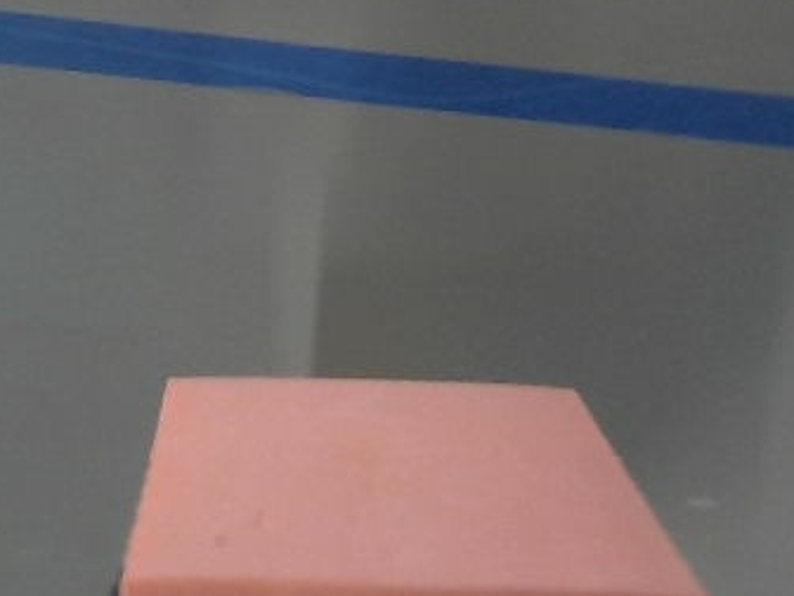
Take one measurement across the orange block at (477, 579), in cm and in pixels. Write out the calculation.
Physical span: about 6.5 cm
Edges: (124, 579), (693, 579)
Span in pixels = 693 - 124 = 569 px
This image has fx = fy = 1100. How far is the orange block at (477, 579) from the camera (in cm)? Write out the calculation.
Distance from the camera = focal length * physical span / span in pixels = 1100 * 6.5 / 569 = 12.6 cm
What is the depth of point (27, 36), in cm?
21.2
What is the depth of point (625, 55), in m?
0.212
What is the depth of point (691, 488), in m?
0.222
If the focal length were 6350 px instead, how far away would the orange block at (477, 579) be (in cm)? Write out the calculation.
Distance from the camera = focal length * physical span / span in pixels = 6350 * 6.5 / 569 = 72.5 cm
